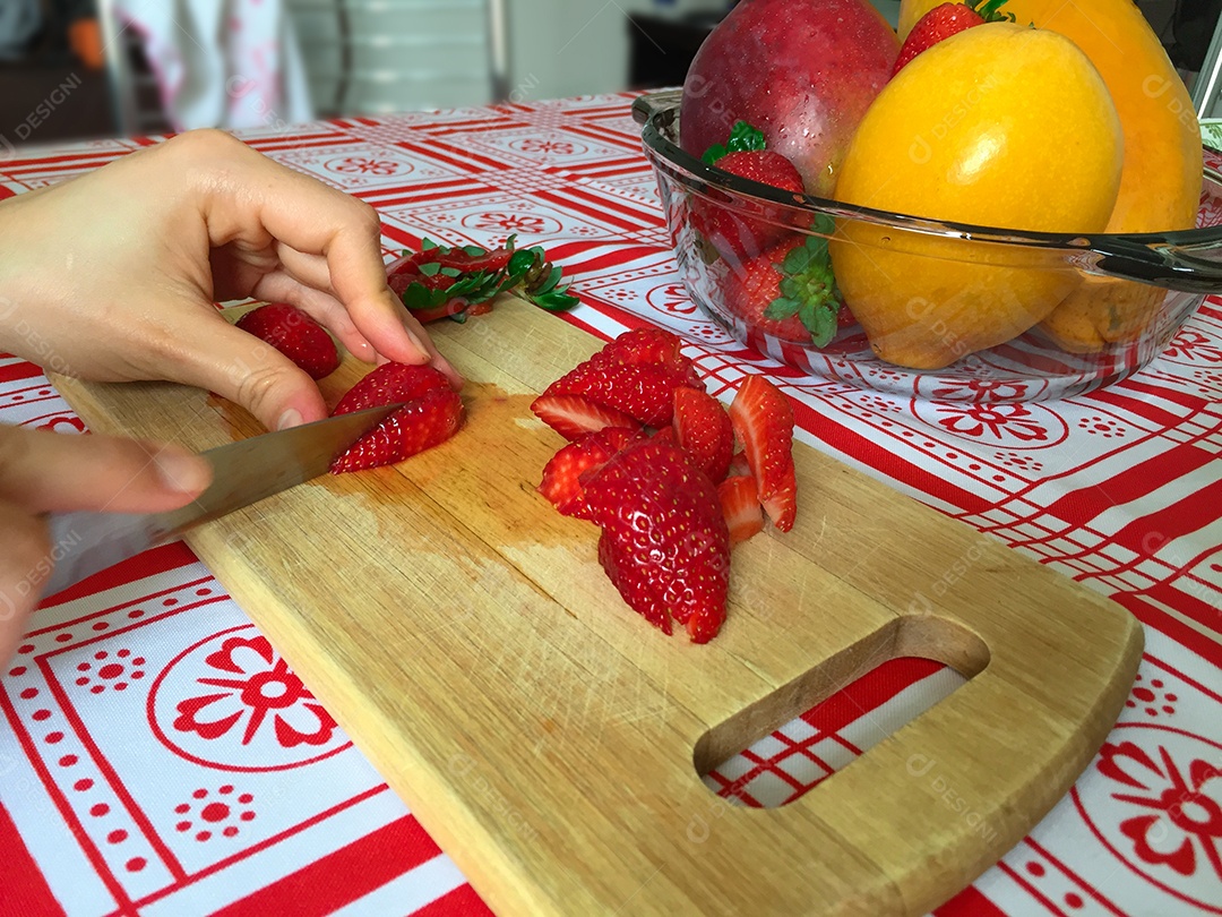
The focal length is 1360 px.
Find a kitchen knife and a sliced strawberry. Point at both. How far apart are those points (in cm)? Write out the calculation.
Kitchen knife: pixel (217, 500), depth ≈ 34.3 cm
Sliced strawberry: pixel (663, 536), depth ≈ 32.1 cm
Offset in the image plane ≈ 11.2 cm
Depth offset = 34.3 - 32.1 = 2.2 cm
Straight-line distance = √(offset in the image plane² + depth offset²) = √(11.2² + 2.2²) = 11.4 cm
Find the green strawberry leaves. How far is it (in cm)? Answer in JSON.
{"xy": [476, 277], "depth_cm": 46.9}
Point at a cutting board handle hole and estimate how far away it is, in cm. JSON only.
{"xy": [844, 678], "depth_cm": 32.5}
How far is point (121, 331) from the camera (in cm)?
38.3
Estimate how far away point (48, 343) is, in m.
0.40
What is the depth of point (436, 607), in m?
0.33
